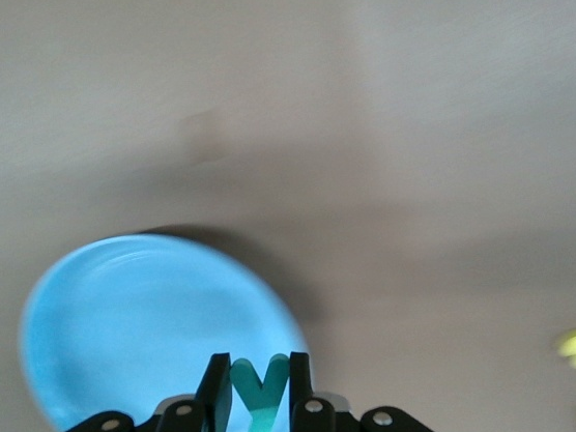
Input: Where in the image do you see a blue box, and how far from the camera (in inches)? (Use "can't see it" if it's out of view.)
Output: can't see it
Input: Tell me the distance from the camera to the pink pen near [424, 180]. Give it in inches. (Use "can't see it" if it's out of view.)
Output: can't see it
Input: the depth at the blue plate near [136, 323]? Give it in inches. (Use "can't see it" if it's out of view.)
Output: That's 11.0 in.
